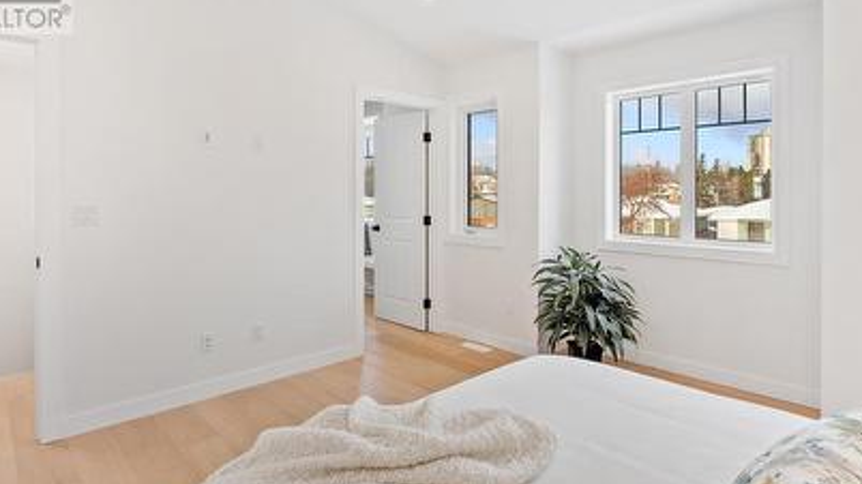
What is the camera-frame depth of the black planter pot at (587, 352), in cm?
350.4
